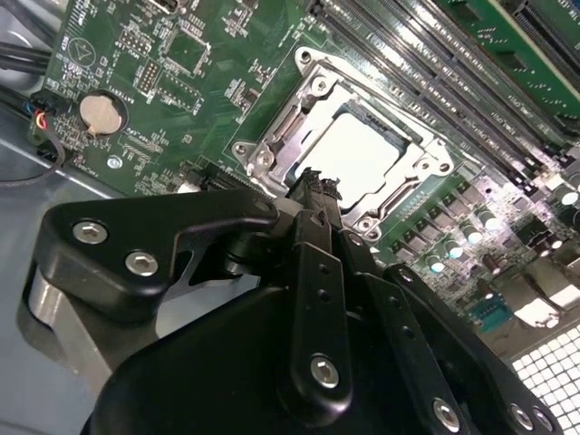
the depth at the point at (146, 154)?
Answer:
Estimated at 19.1 centimeters.
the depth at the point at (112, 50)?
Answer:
Estimated at 16.3 centimeters.
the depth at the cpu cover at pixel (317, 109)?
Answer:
Estimated at 16.9 centimeters.
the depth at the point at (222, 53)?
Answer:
Estimated at 16.3 centimeters.
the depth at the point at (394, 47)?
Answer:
Estimated at 15.8 centimeters.
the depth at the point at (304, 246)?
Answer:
Estimated at 9.9 centimeters.
